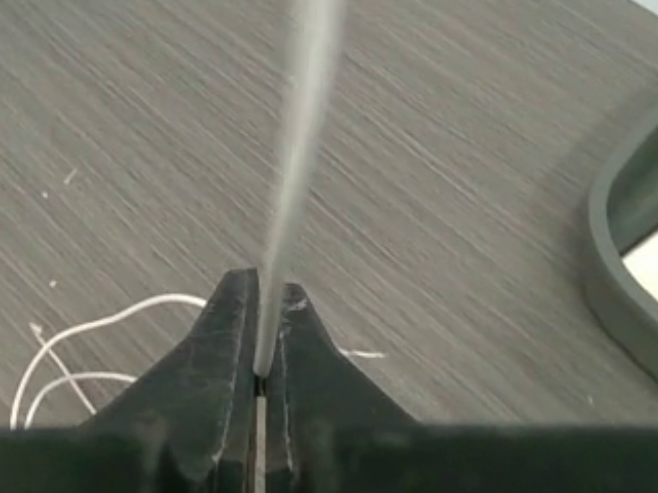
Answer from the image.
The depth of the spot at (159, 294) is 40.6 centimeters.
From the viewpoint of this photo, the spot at (457, 463) is 3.4 centimeters away.
The camera's distance to the spot at (112, 128) comes out to 45.6 centimeters.
As far as I can tell, the spot at (449, 134) is 47.8 centimeters from the camera.
Relative to the camera, the spot at (607, 342) sits at a depth of 41.8 centimeters.
The image puts the spot at (578, 109) at a depth of 49.7 centimeters.
Relative to the camera, the spot at (157, 454) sits at a depth of 4.0 centimeters.
